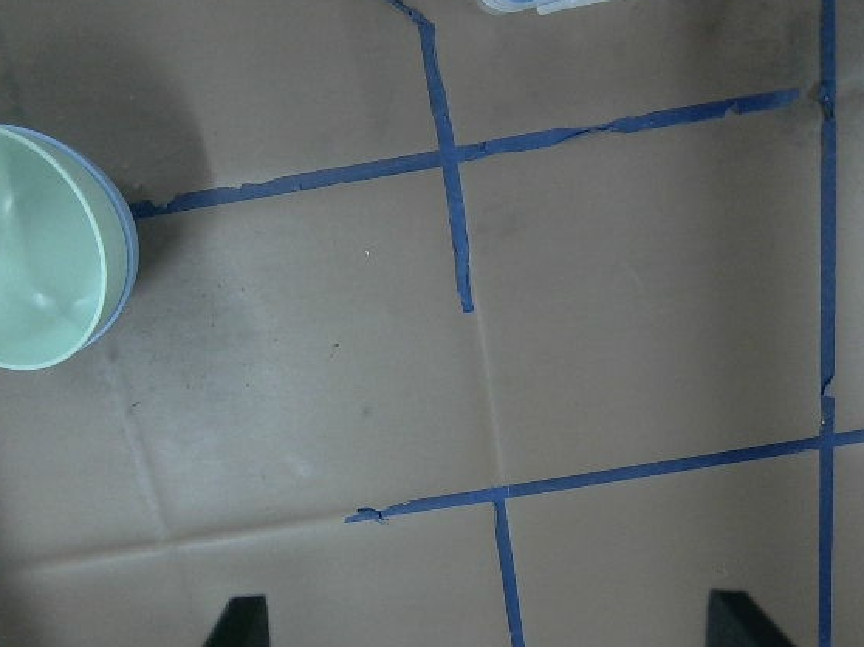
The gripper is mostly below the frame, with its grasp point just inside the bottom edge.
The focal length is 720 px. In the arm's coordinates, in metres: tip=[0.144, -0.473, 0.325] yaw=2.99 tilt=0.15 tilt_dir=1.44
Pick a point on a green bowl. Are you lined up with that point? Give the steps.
Green bowl: at (33, 228)
Spot straight below the gripper: (447, 321)
Offset right in the image: about -0.258 m
Offset up in the image: about 0.068 m
Image right, in the arm's axes = (cos(yaw), sin(yaw)) = (cos(2.99), sin(2.99)) = (-0.989, 0.151)
Image up, in the arm's axes = (-sin(yaw), cos(yaw)) = (-0.151, -0.989)
Move = offset right * image right + offset up * image up = -0.258 * (-0.989, 0.151) + 0.068 * (-0.151, -0.989) = (0.245, -0.106) m
Goal = tip + move = (0.144, -0.473) + (0.245, -0.106) = (0.389, -0.579) m
Length of the move = sqrt(0.245^2 + (-0.106)^2) = 0.267 m
Lined up (within 0.02 m)? 0.267 >= 0.02, so no
